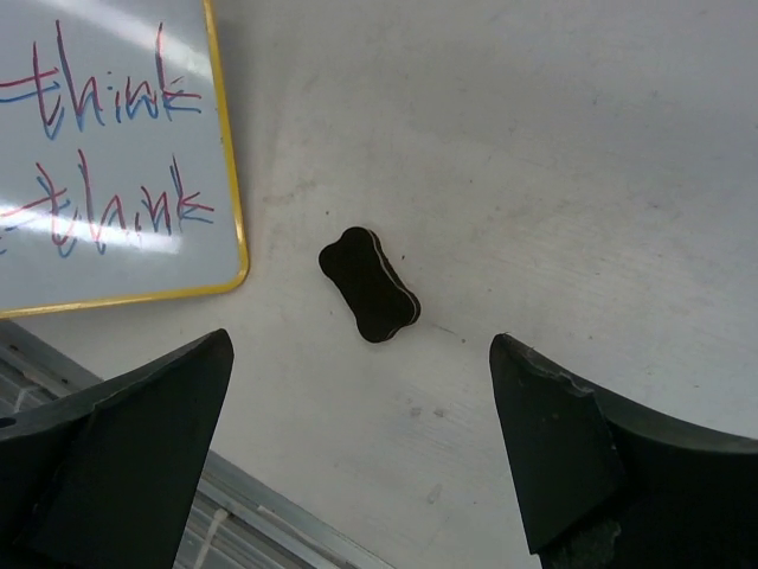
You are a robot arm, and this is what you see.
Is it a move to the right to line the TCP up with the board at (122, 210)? No.
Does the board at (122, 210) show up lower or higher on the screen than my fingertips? Higher.
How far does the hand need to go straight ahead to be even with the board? 6.4 inches.
